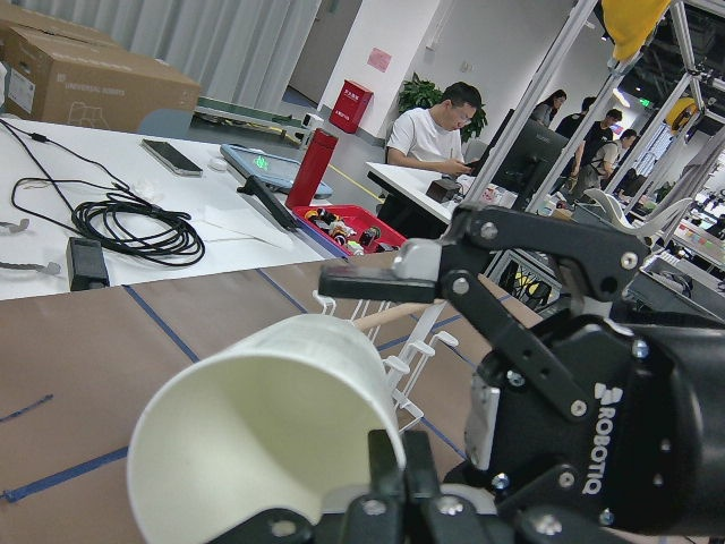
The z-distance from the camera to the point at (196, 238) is 102 cm.
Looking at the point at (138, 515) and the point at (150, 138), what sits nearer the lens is the point at (138, 515).
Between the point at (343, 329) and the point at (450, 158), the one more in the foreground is the point at (343, 329).
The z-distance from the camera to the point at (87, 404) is 51 cm.
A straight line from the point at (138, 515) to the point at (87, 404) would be 42 cm long.
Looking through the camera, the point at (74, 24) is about 307 cm away.
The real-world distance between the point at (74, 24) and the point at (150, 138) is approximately 237 cm.
